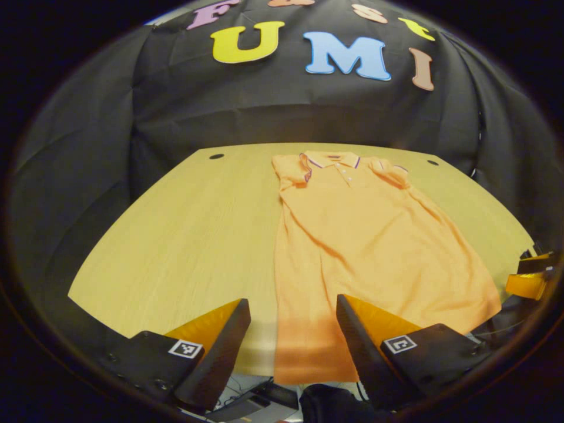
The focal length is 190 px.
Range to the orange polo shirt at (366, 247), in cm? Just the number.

24.7

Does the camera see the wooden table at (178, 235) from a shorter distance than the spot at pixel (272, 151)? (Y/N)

Y

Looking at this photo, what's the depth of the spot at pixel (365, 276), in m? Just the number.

0.206

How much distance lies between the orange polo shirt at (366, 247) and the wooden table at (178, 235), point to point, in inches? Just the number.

12.0

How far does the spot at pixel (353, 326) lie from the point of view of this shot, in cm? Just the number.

8.9

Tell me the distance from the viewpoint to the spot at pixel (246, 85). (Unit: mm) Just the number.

621

